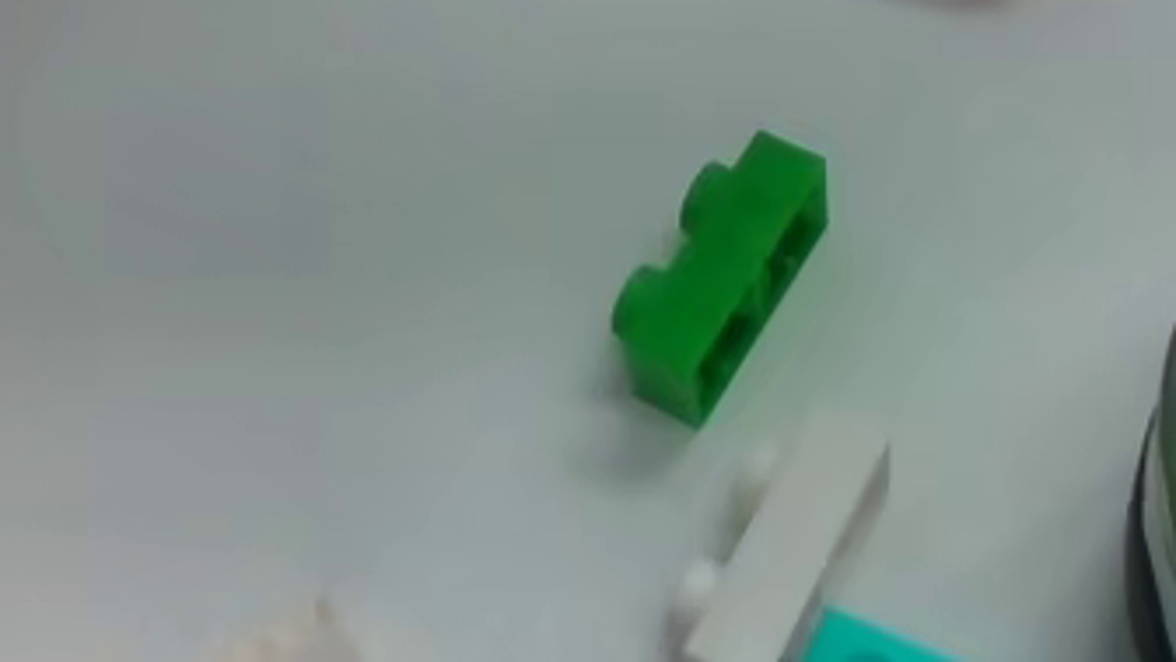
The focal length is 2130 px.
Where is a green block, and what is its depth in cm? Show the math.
Position in the image: (687, 316)
Edge pixels: (641, 392), (793, 149)
Apparent span = sqrt((793 - 641)**2 + (392 - 149)**2) = 287 px
True span ~ 3.4 cm
Depth = focal length * true span / apparent span = 2130 * 3.4 / 287 = 25.2 cm
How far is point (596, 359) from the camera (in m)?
0.253
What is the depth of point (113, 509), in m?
0.252
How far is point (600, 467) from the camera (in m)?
0.246
